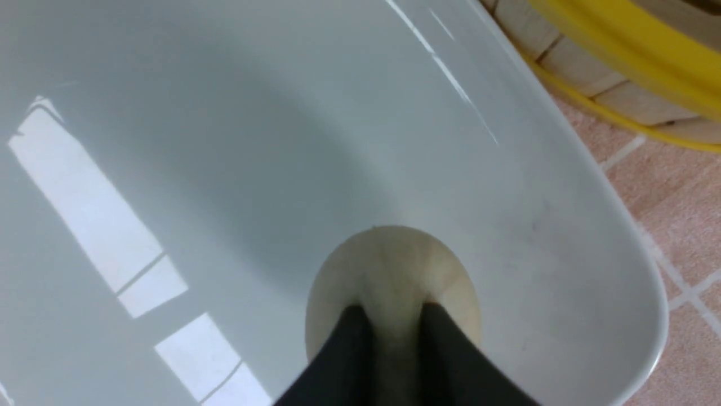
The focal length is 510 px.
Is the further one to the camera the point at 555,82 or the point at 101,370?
the point at 101,370

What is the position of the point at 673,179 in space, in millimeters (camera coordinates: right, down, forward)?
(96, -10, 164)

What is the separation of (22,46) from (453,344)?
0.194 metres

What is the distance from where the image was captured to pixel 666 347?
6.62 inches

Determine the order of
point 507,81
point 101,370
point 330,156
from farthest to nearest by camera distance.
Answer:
point 101,370
point 330,156
point 507,81

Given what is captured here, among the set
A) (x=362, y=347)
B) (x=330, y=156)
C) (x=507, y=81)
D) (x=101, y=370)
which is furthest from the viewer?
(x=101, y=370)

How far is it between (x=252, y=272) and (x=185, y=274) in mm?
26

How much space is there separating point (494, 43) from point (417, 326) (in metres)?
0.092

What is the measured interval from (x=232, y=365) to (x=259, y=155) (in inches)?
3.06

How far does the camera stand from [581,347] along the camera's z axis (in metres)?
0.170

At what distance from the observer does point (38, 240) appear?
0.646 ft

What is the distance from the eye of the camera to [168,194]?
18.7 centimetres

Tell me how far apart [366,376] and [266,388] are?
10.2 cm

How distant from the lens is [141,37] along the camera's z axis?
183 mm

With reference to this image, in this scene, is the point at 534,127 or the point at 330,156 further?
the point at 330,156

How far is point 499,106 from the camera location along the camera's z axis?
0.503 feet

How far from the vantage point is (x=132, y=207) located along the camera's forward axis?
0.190m

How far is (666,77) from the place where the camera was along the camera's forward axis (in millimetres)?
110

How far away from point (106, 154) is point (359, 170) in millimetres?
95

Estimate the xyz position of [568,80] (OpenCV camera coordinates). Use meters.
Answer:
(0.057, -0.038, 0.149)

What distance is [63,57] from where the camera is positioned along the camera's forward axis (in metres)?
0.188

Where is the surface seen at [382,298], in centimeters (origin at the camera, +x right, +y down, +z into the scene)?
(0.2, 1.8, 10.8)
